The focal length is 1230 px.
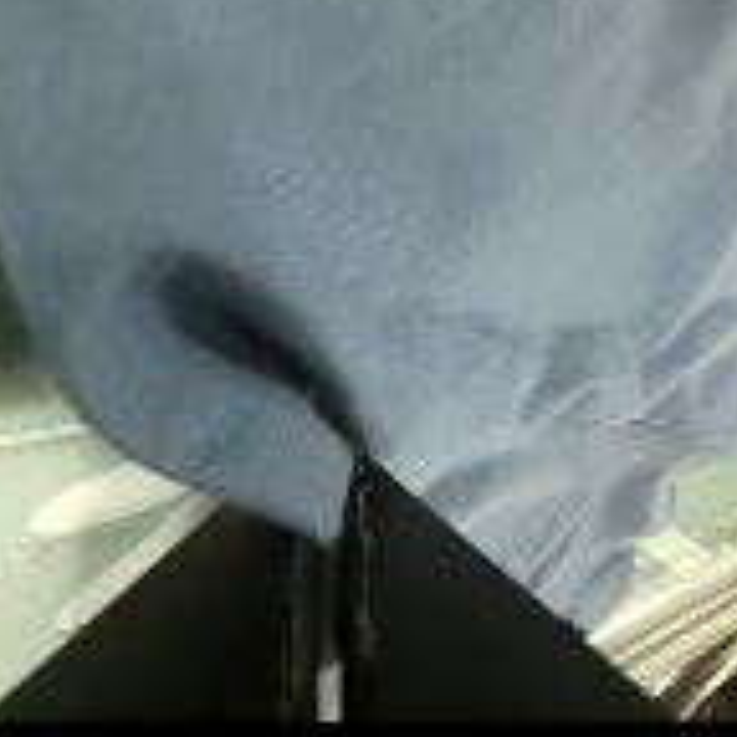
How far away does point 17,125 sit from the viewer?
0.116 metres

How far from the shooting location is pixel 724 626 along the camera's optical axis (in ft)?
1.932

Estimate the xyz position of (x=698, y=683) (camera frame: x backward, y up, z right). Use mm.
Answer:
(-637, -160, 168)

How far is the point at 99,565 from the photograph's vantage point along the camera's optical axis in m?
0.185

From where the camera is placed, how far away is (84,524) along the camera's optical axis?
175 millimetres

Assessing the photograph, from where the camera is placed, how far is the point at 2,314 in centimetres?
13.6

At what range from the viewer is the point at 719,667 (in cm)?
62.8

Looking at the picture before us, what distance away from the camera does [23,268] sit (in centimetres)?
13.1

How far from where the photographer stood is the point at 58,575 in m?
0.180

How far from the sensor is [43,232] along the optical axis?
12.8 cm
